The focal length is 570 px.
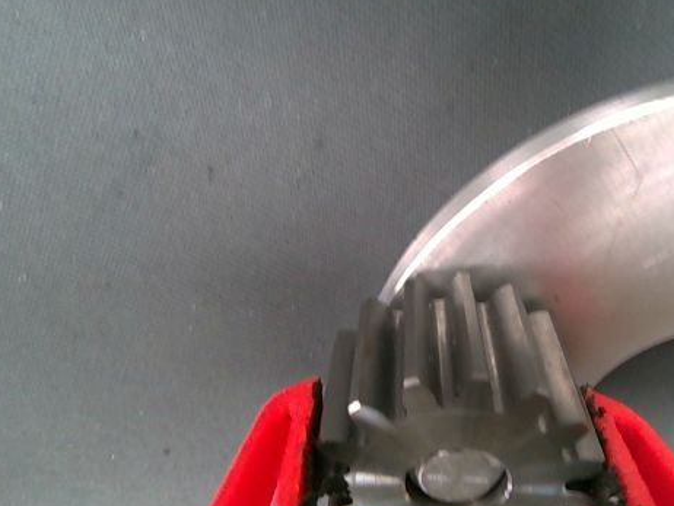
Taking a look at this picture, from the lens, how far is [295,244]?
0.341ft

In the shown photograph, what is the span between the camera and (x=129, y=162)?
0.099 meters

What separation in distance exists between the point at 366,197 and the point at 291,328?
0.105ft

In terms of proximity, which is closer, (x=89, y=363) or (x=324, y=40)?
(x=324, y=40)

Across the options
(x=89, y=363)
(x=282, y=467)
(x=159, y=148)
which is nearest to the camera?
(x=282, y=467)

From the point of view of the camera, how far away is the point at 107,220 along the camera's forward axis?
4.15 inches

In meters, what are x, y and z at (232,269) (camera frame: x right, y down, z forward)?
(-0.019, 0.003, 0.108)

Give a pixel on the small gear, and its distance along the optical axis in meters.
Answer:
(460, 426), 0.075 meters

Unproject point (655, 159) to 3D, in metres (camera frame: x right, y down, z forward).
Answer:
(0.049, -0.014, 0.083)

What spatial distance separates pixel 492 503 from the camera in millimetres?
82

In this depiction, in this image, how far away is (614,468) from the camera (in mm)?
72

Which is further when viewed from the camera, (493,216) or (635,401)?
(635,401)

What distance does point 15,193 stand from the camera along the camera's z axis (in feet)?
0.343

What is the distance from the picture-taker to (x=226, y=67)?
3.55 inches

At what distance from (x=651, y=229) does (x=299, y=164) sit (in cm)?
5.9

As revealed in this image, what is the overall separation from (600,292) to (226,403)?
8.0cm

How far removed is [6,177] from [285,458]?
6.9 centimetres

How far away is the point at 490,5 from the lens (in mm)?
82
